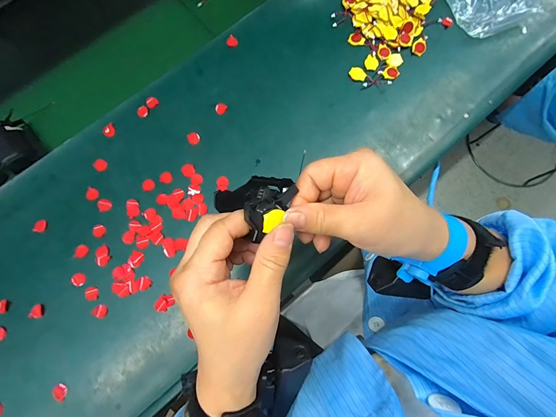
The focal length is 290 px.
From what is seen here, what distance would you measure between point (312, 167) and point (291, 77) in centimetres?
26.8

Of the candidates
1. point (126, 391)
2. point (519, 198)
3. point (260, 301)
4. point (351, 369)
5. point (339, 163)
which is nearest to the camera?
point (260, 301)

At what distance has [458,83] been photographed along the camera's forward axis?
0.427 m

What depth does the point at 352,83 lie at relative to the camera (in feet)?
1.386

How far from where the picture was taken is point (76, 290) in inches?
14.30

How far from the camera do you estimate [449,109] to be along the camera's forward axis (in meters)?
0.414

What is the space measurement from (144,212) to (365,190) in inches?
11.85

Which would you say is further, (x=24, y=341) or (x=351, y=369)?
(x=24, y=341)

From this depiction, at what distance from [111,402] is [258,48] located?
0.510 metres

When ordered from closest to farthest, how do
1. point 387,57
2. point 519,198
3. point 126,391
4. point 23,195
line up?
point 126,391, point 23,195, point 387,57, point 519,198

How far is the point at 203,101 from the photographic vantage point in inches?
16.43

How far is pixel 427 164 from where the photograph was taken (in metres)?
0.396

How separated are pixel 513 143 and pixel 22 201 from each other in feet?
5.072

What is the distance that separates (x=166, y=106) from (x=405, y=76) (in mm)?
353

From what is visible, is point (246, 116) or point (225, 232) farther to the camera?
point (246, 116)

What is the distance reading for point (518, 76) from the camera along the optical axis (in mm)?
434

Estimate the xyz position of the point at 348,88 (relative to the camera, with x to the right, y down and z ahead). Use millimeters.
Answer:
(103, -176, 421)

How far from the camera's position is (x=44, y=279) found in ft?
1.207

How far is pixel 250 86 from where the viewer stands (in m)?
0.424

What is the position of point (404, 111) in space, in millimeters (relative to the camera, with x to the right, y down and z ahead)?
(183, -141, 415)

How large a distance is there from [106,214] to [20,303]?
15.0 centimetres

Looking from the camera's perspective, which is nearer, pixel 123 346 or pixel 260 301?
pixel 260 301

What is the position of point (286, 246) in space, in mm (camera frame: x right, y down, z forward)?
(6, 26, 197)
